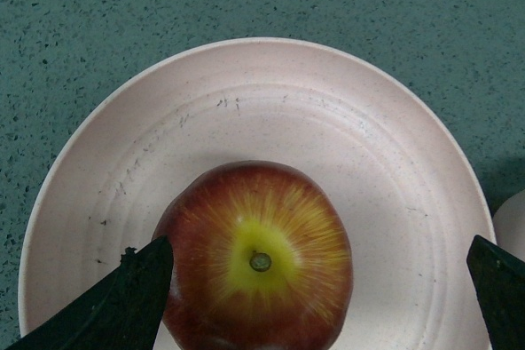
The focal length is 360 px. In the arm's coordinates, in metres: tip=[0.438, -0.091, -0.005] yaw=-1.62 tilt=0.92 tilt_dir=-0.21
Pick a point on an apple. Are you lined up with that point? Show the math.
Apple: pixel (261, 289)
Where the gripper would land if it went straight down: (306, 255)
Offset right in the picture ≈ -0.013 m
Offset up in the picture ≈ -0.011 m
Picture right, in the arm's axes = (cos(yaw), sin(yaw)) = (cos(-1.62), sin(-1.62)) = (-0.049, -0.999)
Picture up, in the arm's axes = (-sin(yaw), cos(yaw)) = (0.999, -0.049)
Move = offset right × picture right + offset up × picture up = -0.013 × (-0.049, -0.999) + (-0.011) × (0.999, -0.049) = (-0.010, 0.014) m
New position = tip + move = (0.438, -0.091) + (-0.010, 0.014) = (0.428, -0.077) m
Distance to move = √((-0.010)² + 0.014²) = 0.017 m
Lined up (within 0.02 m)? 0.017 < 0.02, so yes
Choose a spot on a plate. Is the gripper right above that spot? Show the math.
Plate: pixel (302, 105)
Where the gripper would land if it went straight down: (306, 255)
Offset right in the picture ≈ 0.014 m
Offset up in the picture ≈ 0.094 m
Picture right, in the arm's axes = (cos(yaw), sin(yaw)) = (cos(-1.62), sin(-1.62)) = (-0.049, -0.999)
Picture up, in the arm's axes = (-sin(yaw), cos(yaw)) = (0.999, -0.049)
Move = offset right × picture right + offset up × picture up = 0.014 × (-0.049, -0.999) + 0.094 × (0.999, -0.049) = (0.093, -0.019) m
New position = tip + move = (0.438, -0.091) + (0.093, -0.019) = (0.531, -0.110) m
Distance to move = √(0.093² + (-0.019)²) = 0.095 m
Lined up (within 0.02 m)? 0.095 ≥ 0.02, so no
